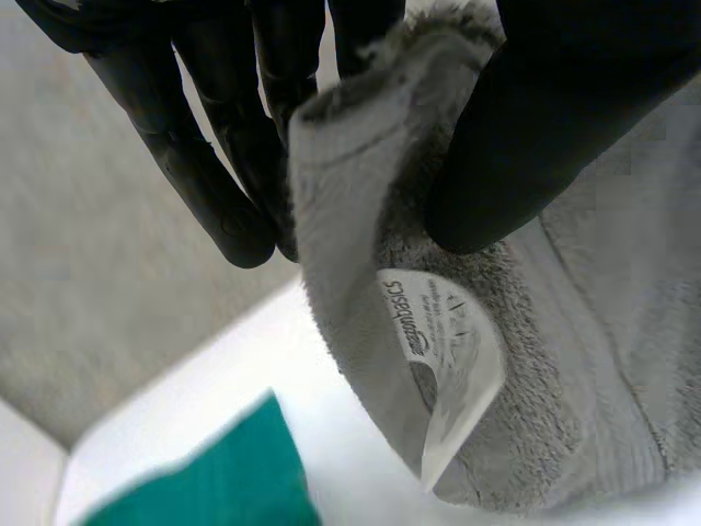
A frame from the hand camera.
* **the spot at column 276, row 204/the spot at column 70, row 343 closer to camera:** the spot at column 276, row 204
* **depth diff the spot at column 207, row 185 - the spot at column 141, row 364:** -0.567 meters
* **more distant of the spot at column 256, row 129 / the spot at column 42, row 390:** the spot at column 42, row 390
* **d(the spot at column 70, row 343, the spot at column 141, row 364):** 0.106 meters
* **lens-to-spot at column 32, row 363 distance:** 0.615 meters
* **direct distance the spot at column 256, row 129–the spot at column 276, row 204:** 0.022 meters
